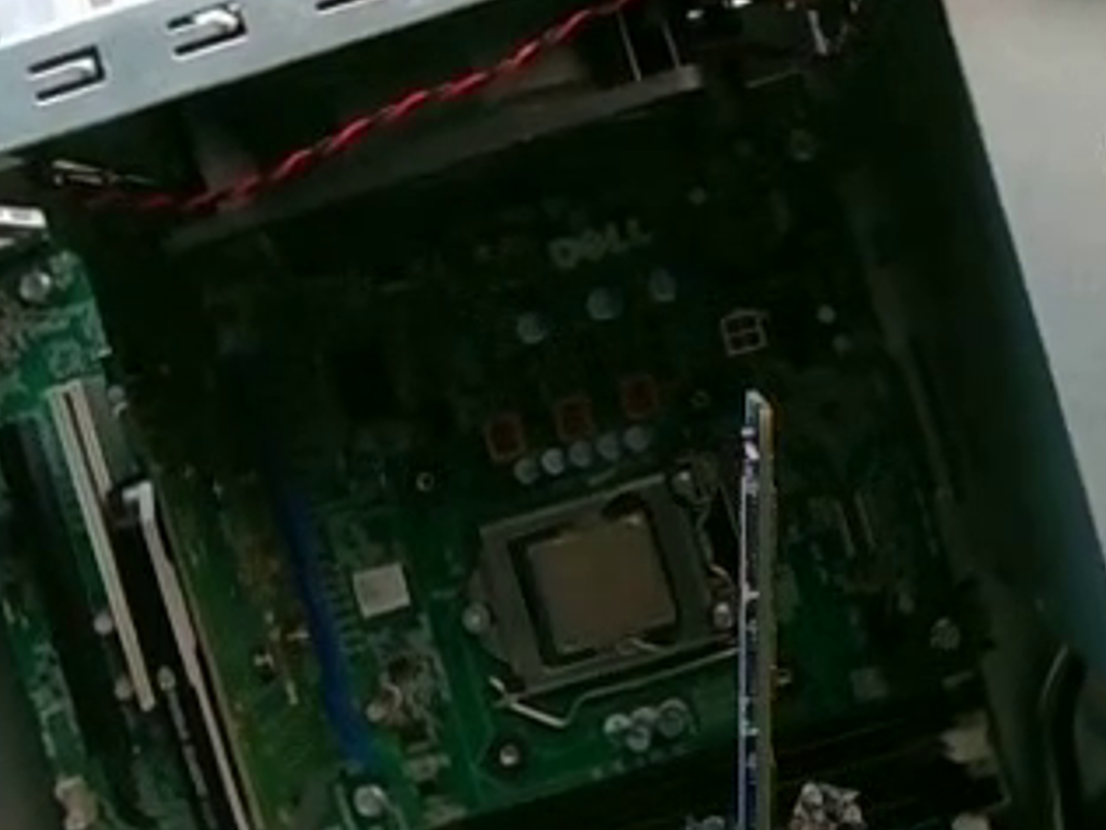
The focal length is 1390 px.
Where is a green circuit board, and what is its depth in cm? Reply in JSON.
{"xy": [432, 415], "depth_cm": 36.1}
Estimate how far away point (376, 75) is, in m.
0.219
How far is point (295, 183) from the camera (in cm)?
22.0
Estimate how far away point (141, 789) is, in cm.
36.3
